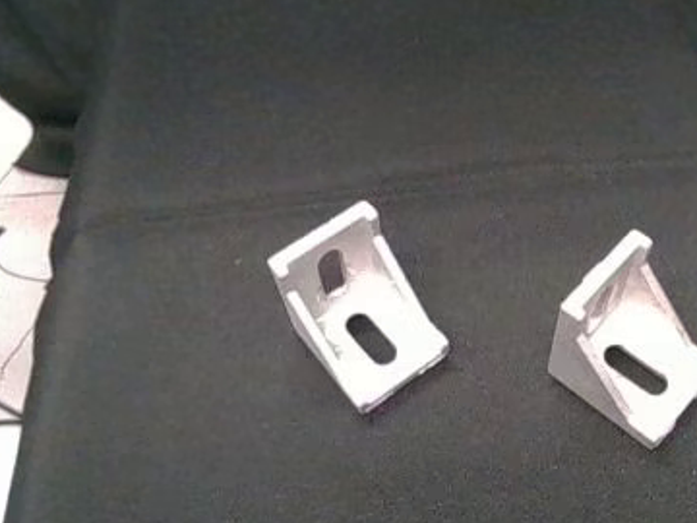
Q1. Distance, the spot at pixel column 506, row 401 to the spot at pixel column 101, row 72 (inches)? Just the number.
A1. 8.9

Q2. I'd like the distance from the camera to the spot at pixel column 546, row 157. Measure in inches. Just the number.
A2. 11.3

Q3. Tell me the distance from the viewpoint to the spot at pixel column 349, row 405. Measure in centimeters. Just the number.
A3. 23.6

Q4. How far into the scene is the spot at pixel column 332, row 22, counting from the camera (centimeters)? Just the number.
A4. 34.1

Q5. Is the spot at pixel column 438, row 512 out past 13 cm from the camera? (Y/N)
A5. Y.

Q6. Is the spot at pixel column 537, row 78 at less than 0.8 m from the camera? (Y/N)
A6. Y.

